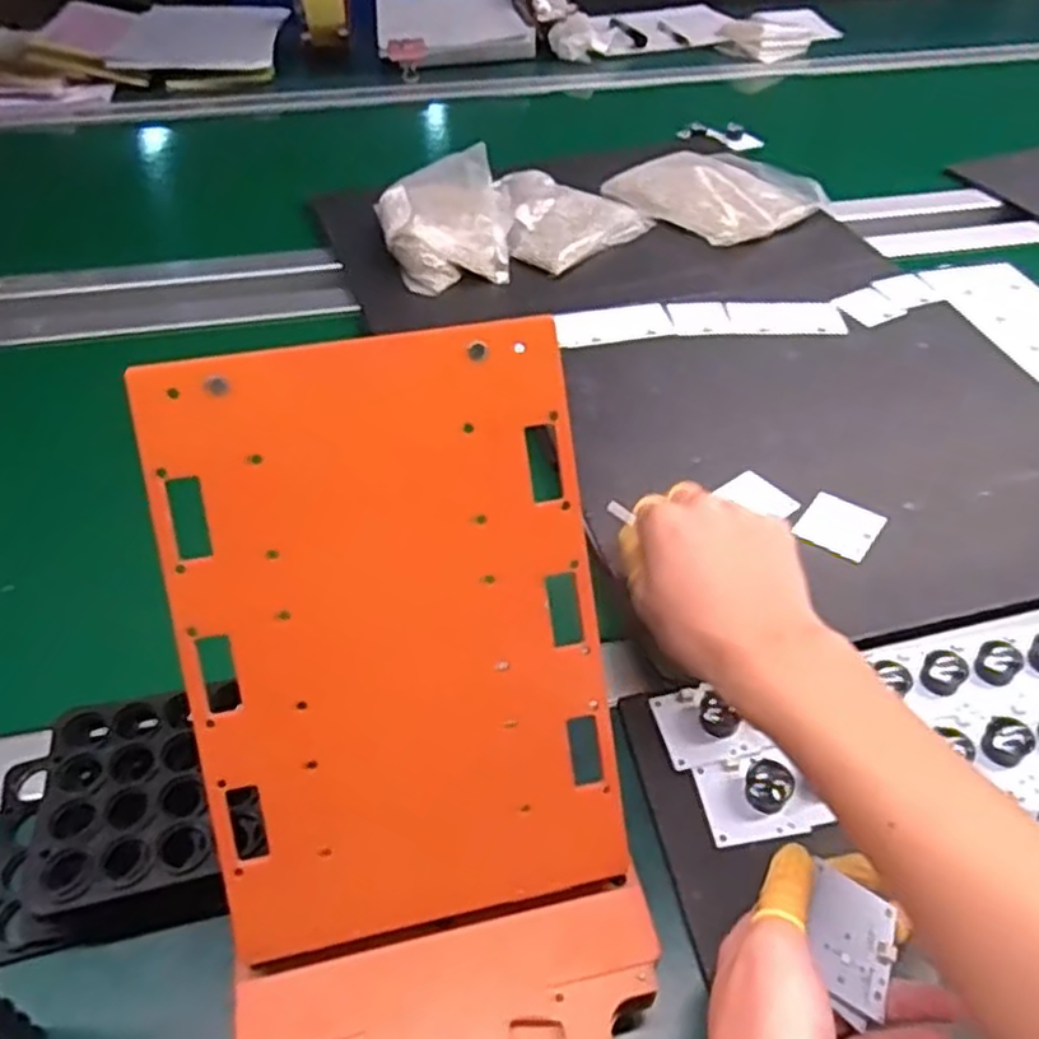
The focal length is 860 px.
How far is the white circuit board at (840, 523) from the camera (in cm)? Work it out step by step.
Opposite edges: (802, 512), (873, 544)
Physical span ≈ 5.0 cm
Span in the image = √((873 − 802)² + (544 − 512)²) = 78 px
Depth = focal length × physical span ÷ span in the image = 860 × 5.0 ÷ 78 = 55.1 cm
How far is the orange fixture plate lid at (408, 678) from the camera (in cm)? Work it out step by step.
Opposite edges: (333, 340), (445, 924)
Physical span ≈ 23.3 cm
Span in the image = √((445 − 333)² + (924 − 340)²) = 595 px
Depth = focal length × physical span ÷ span in the image = 860 × 23.3 ÷ 595 = 33.7 cm
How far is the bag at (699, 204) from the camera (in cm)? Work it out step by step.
Opposite edges: (600, 187), (827, 200)
Physical span ≈ 23.7 cm
Span in the image = √((827 − 600)² + (200 − 187)²) = 227 px
Depth = focal length × physical span ÷ span in the image = 860 × 23.7 ÷ 227 = 89.8 cm
